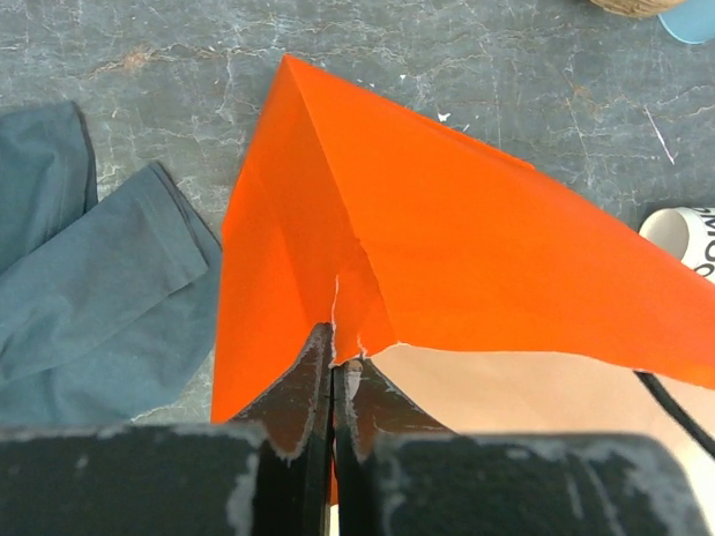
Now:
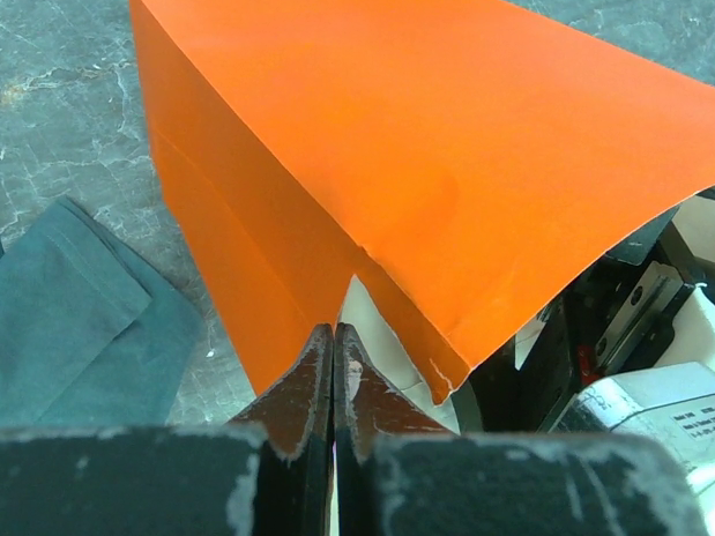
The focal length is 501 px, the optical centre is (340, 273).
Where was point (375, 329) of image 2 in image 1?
hidden
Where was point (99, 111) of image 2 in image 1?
[204, 90]
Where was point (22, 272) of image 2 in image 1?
[108, 224]
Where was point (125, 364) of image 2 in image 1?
[173, 318]
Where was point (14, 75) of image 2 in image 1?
[140, 44]
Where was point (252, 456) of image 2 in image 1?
on the gripper
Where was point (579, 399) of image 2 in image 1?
moved
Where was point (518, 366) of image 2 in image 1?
hidden
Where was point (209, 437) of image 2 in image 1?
on the gripper
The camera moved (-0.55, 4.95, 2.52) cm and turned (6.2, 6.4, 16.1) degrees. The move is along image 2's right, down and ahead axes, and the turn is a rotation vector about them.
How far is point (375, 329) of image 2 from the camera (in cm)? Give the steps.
Match in image 1: hidden, so can't triangulate
Depth by eye ≈ 13.5 cm
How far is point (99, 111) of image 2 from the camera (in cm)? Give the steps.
Match in image 1: (204, 90)
Lens distortion: small
Corrected for the turn = (204, 90) rotated by (-6.2, -6.4, -16.1) degrees = (108, 195)
Parallax in y = 195 − 111 = 84 px
Pixels from centre = 195 − 273 = -78 px
Depth = (focal length × move down − pixels from centre × move ahead) ÷ parallax = (501 × 4.95 − (-78) × 2.52) ÷ 84 = (2479.95 − (-196.56)) ÷ 84 = 2676.51 ÷ 84 = 31.9 cm
